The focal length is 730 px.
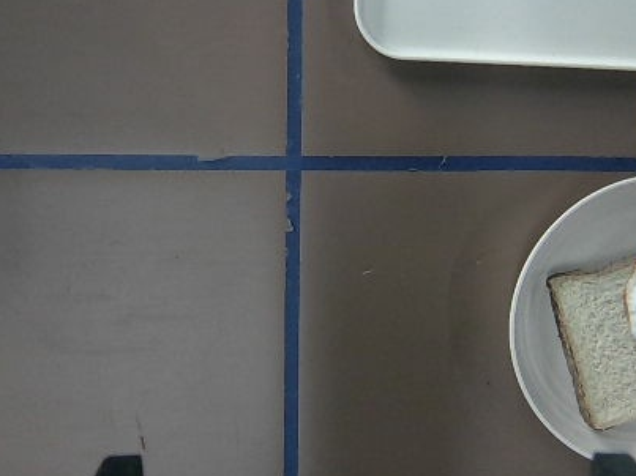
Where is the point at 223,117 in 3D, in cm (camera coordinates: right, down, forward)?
(-6.3, -8.0, 48.3)

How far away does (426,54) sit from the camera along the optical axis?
18.79 inches

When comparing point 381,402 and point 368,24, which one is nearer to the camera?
point 368,24

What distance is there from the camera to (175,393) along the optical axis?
50.5 cm

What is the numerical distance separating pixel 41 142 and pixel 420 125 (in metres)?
0.252

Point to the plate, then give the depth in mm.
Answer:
(537,352), 498 mm

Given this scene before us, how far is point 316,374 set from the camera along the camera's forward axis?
1.663ft

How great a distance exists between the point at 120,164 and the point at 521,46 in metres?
0.277

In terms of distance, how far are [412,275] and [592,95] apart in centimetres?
17.0

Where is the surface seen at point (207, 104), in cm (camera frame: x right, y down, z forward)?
(-7.3, -8.9, 48.1)

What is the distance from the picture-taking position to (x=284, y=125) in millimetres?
485

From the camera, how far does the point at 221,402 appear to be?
19.96 inches

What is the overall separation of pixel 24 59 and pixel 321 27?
0.196 m

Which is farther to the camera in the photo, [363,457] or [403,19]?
[363,457]

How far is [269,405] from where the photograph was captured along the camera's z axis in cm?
50.9

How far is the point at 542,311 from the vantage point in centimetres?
49.5

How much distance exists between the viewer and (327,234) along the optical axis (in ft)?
1.625

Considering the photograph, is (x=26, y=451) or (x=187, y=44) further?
(x=26, y=451)
